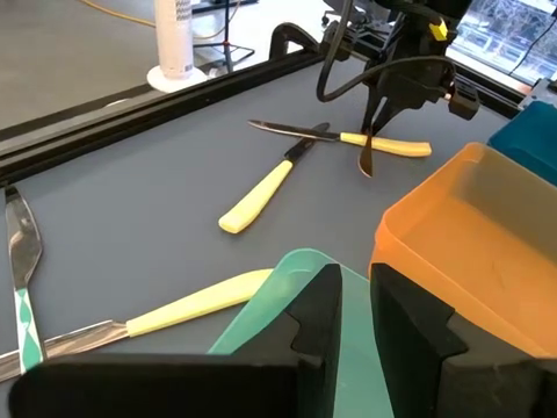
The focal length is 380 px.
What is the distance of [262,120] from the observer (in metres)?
0.446

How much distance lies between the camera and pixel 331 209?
359mm

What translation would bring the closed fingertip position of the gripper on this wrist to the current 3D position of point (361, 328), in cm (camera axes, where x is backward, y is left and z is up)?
(-15.4, -3.7, -6.4)

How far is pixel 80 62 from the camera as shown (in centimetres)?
209.6

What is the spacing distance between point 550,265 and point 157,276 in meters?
0.362

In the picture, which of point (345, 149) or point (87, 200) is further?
point (345, 149)

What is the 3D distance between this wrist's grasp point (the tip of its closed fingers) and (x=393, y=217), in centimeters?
19.8

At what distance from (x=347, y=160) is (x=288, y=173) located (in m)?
0.074

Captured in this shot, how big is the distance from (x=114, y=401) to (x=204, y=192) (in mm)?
321

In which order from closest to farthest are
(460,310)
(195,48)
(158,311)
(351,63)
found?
(460,310) < (158,311) < (351,63) < (195,48)

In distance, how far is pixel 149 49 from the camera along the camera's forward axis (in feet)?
7.534

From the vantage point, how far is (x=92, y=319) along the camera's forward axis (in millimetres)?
260

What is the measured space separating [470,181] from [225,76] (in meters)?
0.310

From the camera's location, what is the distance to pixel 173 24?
1.828 m

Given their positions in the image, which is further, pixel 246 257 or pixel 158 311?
pixel 246 257

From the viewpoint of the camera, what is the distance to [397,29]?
1.164 feet

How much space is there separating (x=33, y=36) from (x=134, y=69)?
597 millimetres

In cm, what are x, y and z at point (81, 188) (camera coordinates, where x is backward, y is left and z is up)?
(-33.7, 16.6, 1.7)

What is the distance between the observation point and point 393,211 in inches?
11.11

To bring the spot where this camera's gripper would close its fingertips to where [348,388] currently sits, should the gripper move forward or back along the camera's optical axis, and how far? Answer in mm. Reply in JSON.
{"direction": "forward", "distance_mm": 135}

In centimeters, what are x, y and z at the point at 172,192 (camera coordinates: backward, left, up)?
(-34.8, 9.4, 1.5)

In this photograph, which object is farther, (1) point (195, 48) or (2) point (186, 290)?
(1) point (195, 48)

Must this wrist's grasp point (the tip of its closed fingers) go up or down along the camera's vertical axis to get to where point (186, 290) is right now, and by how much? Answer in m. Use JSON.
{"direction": "down", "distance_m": 0.040}

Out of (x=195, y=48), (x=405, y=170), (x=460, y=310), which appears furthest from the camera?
(x=195, y=48)

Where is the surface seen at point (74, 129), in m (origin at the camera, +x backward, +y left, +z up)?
(-0.361, 0.183, 0.072)

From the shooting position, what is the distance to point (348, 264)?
317mm

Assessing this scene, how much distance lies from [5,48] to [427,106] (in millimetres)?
2328
